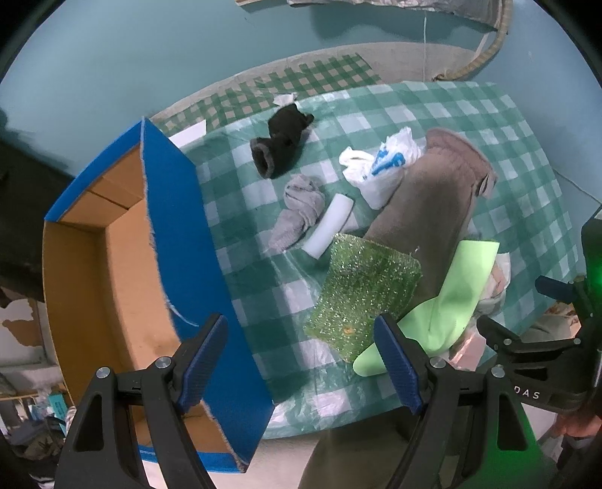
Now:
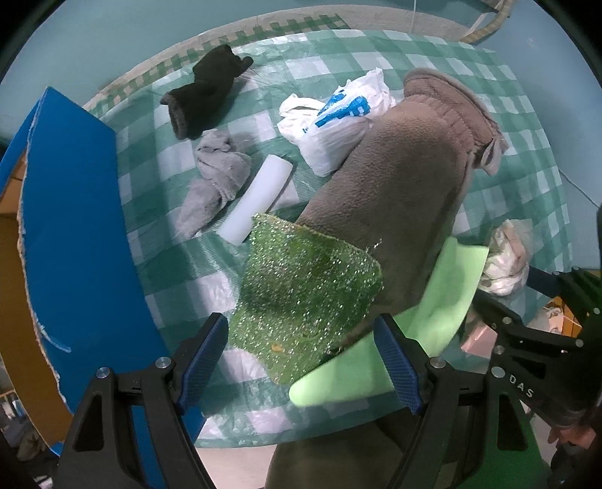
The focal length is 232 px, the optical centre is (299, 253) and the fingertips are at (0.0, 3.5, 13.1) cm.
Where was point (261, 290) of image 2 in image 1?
[341, 286]
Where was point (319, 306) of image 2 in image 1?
[381, 293]
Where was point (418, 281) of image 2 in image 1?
[441, 278]
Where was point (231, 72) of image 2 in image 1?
[300, 127]
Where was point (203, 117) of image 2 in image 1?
[283, 162]
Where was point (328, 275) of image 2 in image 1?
[387, 272]
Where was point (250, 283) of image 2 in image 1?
[331, 282]
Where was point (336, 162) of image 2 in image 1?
[385, 199]
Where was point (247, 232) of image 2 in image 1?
[324, 249]
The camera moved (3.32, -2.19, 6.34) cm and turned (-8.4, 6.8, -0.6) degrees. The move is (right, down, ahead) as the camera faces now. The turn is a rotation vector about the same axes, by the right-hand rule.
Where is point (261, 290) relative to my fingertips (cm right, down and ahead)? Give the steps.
Same point in image 1: (341, 286)
Lens distortion: small
Without the rotation = (341, 286) rotated by (8.4, -6.8, 0.6) degrees = (313, 252)
Parallax in x = 313 − 261 = 52 px
Pixels from centre = 313 − 299 = 14 px
Depth = (focal length × move right − pixels from centre × move ahead) / parallax = (232 × 3.32 − 14 × 6.34) / 52 = (770.24 − 88.76) / 52 = 681.48 / 52 = 13.1 cm
Right of the camera = (x − centre x) × depth / focal length = (261 − 299) × 13.1 / 232 = -2.1 cm
Down from the camera = (y − centre y) × depth / focal length = (290 − 253) × 13.1 / 232 = 2.1 cm
Offset = (right, down, depth) − fingertips = (-2.1, 2.1, 13.1) − (0.0, 3.5, 13.1) = (-2.1, -1.4, 0.0) cm
Would closing now pinch that exact spot? maybe
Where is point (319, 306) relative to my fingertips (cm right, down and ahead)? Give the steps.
Same point in image 1: (381, 293)
Lens distortion: small
Without the rotation = (381, 293) rotated by (8.4, -6.8, 0.6) degrees = (350, 258)
Parallax in y = 258 − 306 = -48 px
Pixels from centre = 258 − 253 = 5 px
Depth = (focal length × move down − pixels from centre × move ahead) / parallax = (232 × (-2.19) − 5 × 6.34) / (-48) = (-508.08 − 31.7) / (-48) = -539.78 / (-48) = 11.2 cm
Right of the camera = (x − centre x) × depth / focal length = (319 − 299) × 11.2 / 232 = 1.0 cm
Down from the camera = (y − centre y) × depth / focal length = (306 − 253) × 11.2 / 232 = 2.6 cm
Offset = (right, down, depth) − fingertips = (1.0, 2.6, 11.2) − (0.0, 3.5, 13.1) = (1.0, -0.9, -1.9) cm
Would closing now pinch that exact spot? maybe
